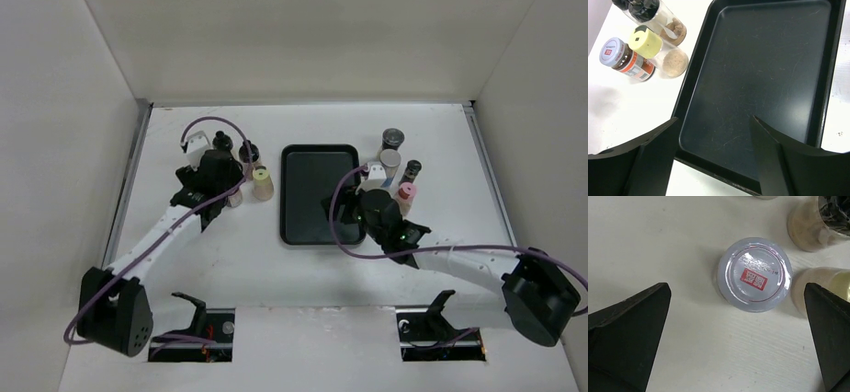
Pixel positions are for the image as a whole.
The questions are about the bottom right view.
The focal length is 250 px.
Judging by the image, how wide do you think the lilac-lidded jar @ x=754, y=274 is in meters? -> I'd say 0.061m.
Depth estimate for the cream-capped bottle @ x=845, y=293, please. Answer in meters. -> It's about 0.203m away.
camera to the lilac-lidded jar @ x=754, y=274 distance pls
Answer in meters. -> Roughly 0.202m.
